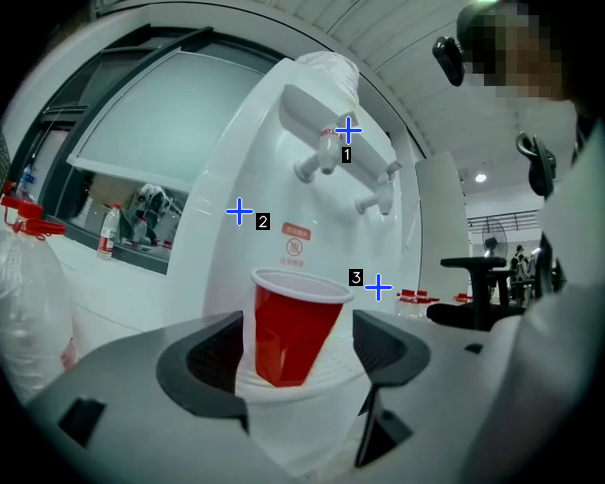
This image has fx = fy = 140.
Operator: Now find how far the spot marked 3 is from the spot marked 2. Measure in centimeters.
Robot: Approximately 23.7 cm.
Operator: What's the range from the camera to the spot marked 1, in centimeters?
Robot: Approximately 17.1 cm.
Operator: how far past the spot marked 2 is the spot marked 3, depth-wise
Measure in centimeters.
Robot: Approximately 10.4 cm.
